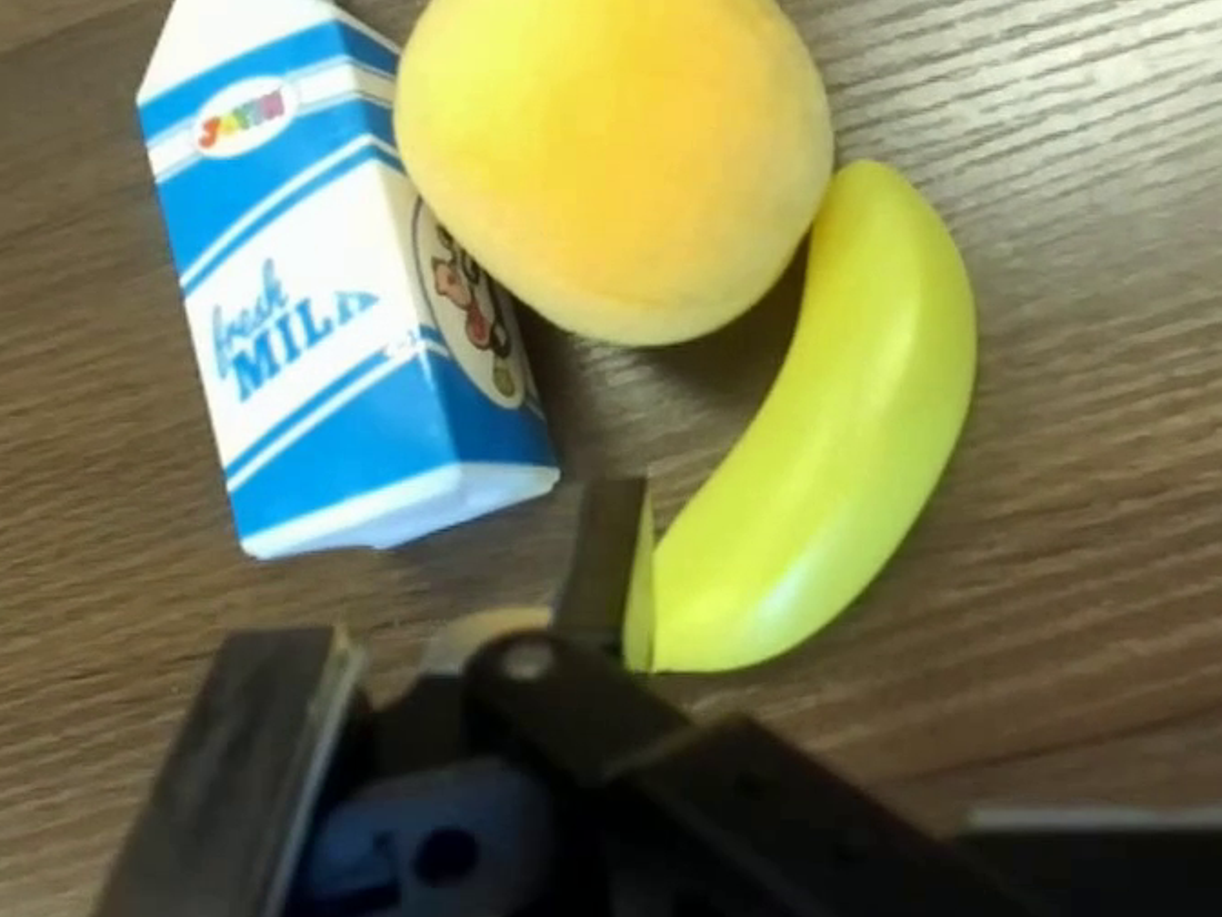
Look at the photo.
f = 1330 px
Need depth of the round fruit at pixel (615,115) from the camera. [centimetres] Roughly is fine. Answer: 18 cm
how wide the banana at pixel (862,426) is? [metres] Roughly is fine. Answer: 0.03 m
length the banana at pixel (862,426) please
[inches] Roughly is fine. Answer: 3 in
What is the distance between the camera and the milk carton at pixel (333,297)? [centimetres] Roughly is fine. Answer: 20 cm
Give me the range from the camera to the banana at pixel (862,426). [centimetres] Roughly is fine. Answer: 21 cm
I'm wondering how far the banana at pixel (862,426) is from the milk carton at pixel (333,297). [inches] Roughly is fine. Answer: 3 in
